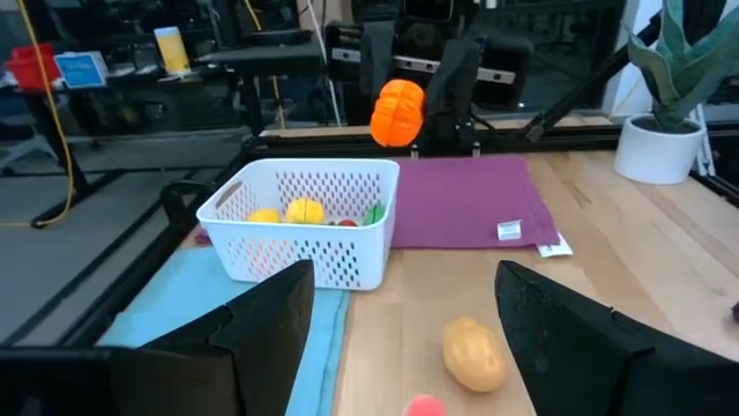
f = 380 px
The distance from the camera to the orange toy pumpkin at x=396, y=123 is 28 cm.
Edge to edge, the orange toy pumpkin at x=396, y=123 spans 4 cm.
